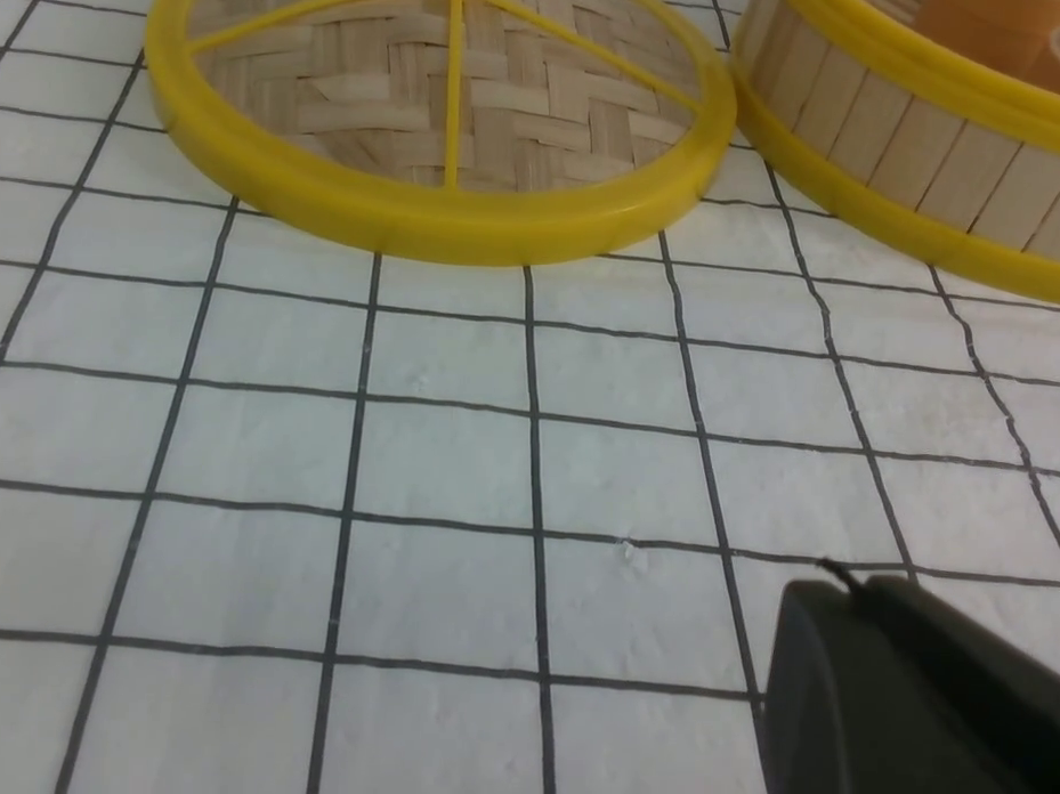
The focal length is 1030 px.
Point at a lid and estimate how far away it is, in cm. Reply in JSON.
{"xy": [441, 98], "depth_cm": 34.4}
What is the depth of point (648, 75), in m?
0.38
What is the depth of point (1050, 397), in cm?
31.8
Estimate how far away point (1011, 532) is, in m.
0.28
